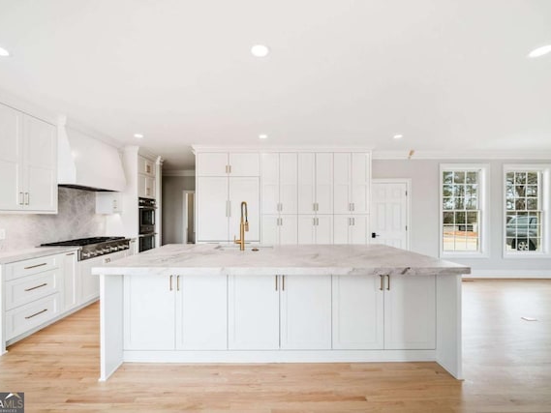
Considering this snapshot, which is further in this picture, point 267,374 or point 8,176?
point 8,176

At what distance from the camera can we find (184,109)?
3250 mm

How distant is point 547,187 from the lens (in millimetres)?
5782

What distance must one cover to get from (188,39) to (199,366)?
8.13 feet

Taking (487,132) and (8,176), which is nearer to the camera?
(8,176)

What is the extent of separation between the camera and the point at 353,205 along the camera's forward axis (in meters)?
5.17

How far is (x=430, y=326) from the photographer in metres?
2.39

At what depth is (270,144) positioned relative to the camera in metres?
4.96

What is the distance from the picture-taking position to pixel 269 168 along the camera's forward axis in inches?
202

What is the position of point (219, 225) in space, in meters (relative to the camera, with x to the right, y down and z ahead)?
(-1.02, 0.35, 5.10)

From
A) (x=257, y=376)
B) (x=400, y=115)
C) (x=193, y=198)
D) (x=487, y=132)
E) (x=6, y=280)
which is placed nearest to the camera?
(x=257, y=376)

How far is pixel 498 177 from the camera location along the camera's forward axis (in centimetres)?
580

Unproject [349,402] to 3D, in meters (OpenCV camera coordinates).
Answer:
(0.49, 1.31, 1.89)

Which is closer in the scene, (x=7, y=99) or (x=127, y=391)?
(x=127, y=391)

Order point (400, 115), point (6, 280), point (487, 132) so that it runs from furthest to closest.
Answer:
point (487, 132), point (400, 115), point (6, 280)

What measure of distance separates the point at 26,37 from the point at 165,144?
304 cm

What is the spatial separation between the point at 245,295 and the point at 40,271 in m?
2.38

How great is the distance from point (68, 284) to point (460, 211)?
6.85 metres

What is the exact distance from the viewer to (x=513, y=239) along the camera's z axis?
5.82 metres

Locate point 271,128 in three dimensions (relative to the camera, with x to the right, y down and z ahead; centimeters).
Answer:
(-6, -112, 402)

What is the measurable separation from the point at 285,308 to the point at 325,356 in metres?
0.53

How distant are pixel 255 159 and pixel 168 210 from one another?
385 cm

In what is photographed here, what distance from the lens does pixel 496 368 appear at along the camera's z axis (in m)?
2.35
